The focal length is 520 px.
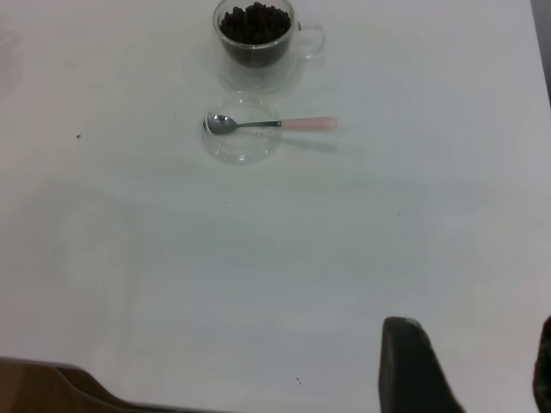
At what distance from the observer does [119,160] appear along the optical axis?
22.08 inches

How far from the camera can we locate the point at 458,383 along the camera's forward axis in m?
0.443

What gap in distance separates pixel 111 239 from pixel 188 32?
28.6cm

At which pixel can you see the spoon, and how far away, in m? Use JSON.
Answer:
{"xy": [271, 125], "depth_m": 0.576}

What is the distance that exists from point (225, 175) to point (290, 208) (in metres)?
0.079

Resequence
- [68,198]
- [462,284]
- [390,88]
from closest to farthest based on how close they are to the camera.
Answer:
[462,284] < [68,198] < [390,88]

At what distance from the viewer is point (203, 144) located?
56.7 centimetres

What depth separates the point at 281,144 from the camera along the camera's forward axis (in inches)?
22.22

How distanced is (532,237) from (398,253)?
5.08 inches

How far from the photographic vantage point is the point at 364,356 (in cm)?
45.5

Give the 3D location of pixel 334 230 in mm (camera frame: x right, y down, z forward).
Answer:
(62, 19, 514)

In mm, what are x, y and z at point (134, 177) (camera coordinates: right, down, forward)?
(-143, -35, 549)

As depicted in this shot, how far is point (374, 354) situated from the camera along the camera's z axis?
45.5 centimetres

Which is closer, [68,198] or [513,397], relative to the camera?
[513,397]

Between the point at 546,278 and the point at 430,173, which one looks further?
the point at 430,173

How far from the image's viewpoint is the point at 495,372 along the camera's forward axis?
0.446 m

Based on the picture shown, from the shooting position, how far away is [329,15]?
65.4cm
